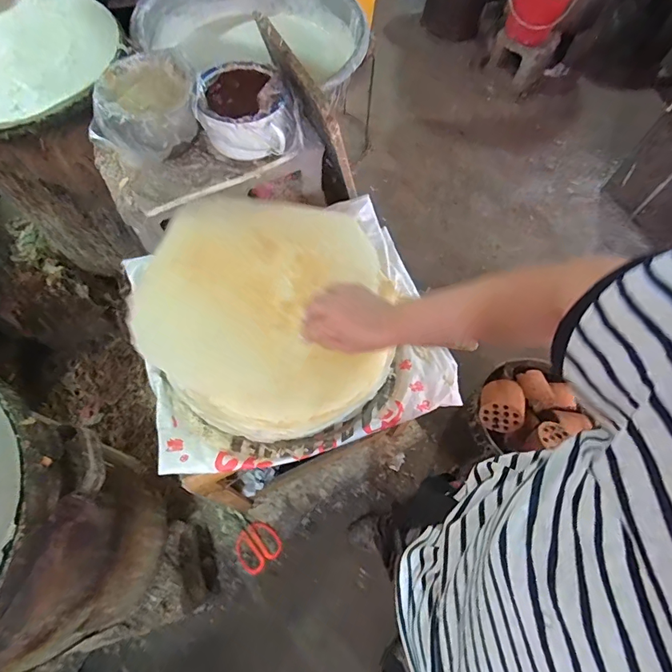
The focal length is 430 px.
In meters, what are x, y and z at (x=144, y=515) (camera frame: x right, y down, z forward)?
(-0.346, 0.324, 0.771)

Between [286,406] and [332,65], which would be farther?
[332,65]

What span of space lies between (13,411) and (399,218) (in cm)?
143.0

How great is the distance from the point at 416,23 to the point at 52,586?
105.26 inches

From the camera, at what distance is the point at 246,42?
1.288 metres

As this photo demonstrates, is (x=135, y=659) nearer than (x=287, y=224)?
No

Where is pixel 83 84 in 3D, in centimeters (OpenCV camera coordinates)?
(-43.2, -43.0, 73.1)

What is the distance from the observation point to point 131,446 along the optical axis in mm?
1255

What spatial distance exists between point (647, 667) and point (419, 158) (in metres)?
1.762

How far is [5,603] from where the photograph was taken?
42.7 centimetres

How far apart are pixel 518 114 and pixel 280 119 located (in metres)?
1.521

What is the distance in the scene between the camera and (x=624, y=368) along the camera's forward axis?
0.236 m

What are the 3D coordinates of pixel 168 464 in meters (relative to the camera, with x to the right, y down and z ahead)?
(-0.241, 0.185, 0.614)

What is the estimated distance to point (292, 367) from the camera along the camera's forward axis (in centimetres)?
60.9

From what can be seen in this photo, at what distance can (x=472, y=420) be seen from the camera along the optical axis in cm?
111.9

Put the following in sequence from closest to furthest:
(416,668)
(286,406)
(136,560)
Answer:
(416,668)
(286,406)
(136,560)

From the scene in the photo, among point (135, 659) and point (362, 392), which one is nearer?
point (362, 392)

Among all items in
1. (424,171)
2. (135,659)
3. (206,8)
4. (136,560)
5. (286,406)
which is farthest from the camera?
(424,171)

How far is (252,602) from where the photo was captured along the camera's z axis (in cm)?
114.1

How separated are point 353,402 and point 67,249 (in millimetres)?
861

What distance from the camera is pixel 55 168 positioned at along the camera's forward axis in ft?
2.663

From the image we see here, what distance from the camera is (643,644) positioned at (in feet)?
0.603

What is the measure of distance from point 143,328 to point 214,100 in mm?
408
